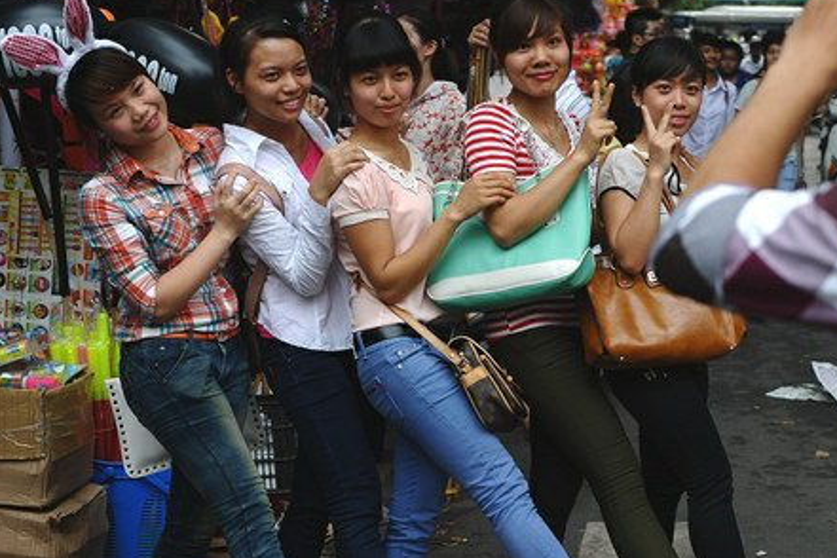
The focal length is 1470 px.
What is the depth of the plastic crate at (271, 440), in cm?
512.9
